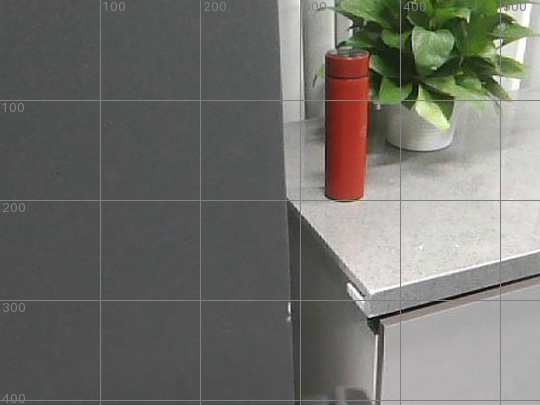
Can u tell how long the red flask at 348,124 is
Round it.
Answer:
9 inches
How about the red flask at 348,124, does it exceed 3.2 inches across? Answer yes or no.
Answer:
no
